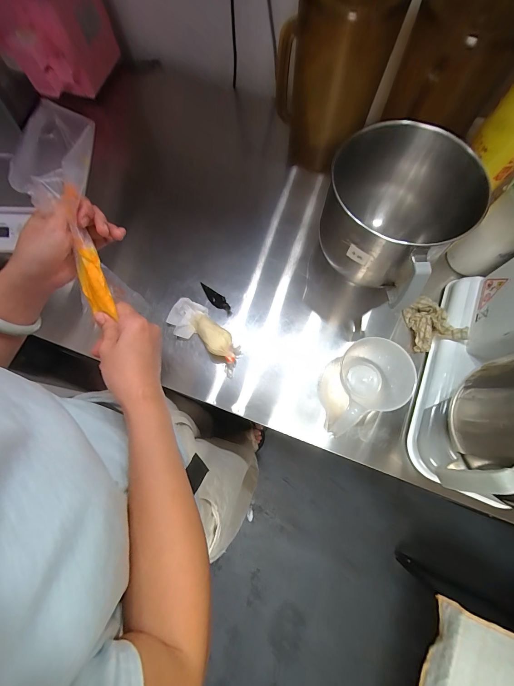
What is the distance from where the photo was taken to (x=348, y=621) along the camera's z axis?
1.160m

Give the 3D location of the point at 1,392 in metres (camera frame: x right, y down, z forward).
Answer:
(-0.203, 0.040, 0.235)

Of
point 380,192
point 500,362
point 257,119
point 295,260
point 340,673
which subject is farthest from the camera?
point 340,673

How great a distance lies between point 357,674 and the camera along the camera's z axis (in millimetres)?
1127

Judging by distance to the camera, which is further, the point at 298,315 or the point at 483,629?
the point at 483,629

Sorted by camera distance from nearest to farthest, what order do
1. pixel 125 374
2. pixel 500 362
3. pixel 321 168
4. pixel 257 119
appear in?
pixel 125 374 → pixel 500 362 → pixel 321 168 → pixel 257 119

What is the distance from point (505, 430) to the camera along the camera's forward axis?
1.240 feet

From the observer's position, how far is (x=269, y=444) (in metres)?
1.303

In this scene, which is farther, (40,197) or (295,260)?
(295,260)

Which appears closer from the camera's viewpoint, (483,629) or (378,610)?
(483,629)

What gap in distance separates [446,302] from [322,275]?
256mm

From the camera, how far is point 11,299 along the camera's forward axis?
0.321m

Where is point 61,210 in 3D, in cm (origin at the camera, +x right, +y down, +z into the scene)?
(-20.4, -13.9, 30.9)

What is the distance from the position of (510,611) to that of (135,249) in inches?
79.29

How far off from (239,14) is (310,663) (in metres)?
2.177

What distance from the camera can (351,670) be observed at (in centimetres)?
113.2

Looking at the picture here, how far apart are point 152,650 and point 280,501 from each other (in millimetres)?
1174

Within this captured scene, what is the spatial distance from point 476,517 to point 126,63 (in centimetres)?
207.4

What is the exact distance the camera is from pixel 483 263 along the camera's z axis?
58.5cm

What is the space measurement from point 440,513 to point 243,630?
929 mm

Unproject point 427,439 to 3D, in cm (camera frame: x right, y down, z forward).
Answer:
(29.8, 16.8, 51.5)

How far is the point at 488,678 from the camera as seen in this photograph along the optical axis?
2.507 ft

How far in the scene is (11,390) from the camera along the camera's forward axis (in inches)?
9.62
